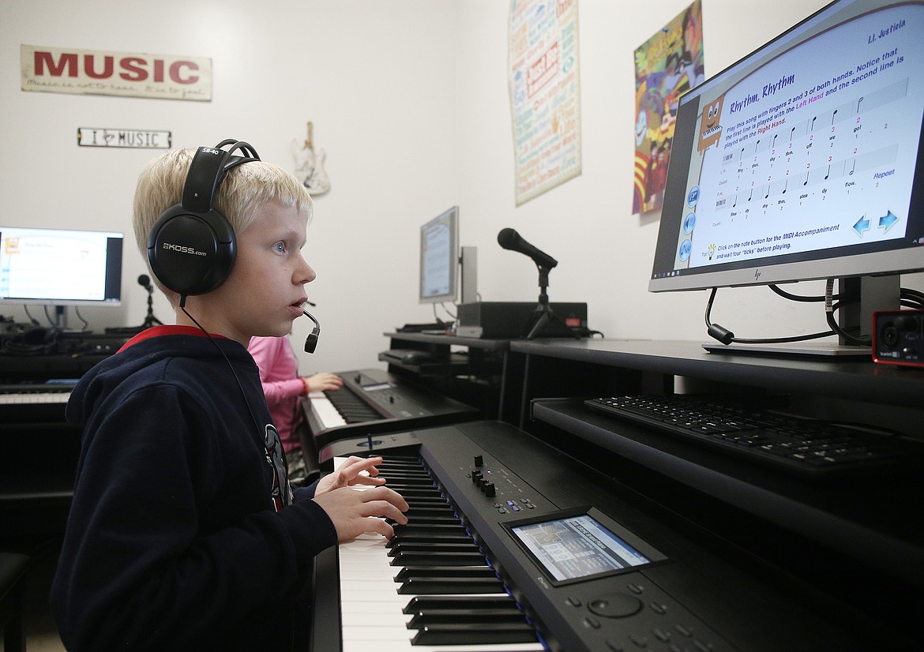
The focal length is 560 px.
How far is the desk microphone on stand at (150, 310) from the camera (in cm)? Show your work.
Opposite edges: (139, 275), (152, 326)
Real size: about 24.8 cm
Size in pixels = sqrt((152 - 139)^2 + (326 - 275)^2) = 53 px
Distance = focal length * real size / size in pixels = 560 * 24.8 / 53 = 262.0 cm
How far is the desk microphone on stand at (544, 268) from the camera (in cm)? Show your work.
Opposite edges: (509, 227), (541, 335)
Real size: about 27.6 cm
Size in pixels = sqrt((541 - 509)^2 + (335 - 227)^2) = 113 px
Distance = focal length * real size / size in pixels = 560 * 27.6 / 113 = 136.8 cm
